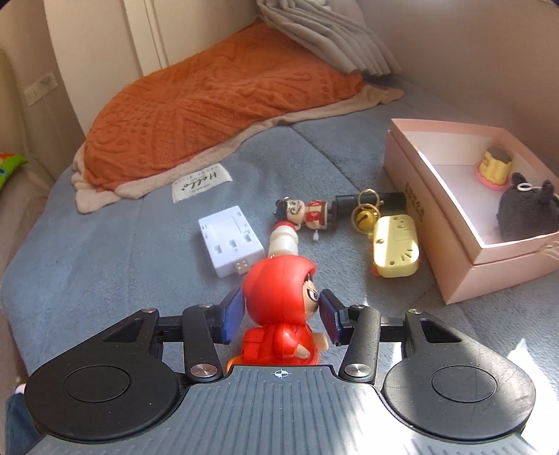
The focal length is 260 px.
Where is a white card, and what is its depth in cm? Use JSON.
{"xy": [201, 180], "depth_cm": 36.6}
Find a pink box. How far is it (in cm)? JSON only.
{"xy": [451, 209], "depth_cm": 16.4}
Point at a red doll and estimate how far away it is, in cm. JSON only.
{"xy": [278, 288], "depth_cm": 13.2}
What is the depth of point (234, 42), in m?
0.518
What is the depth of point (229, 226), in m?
0.259
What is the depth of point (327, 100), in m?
0.446
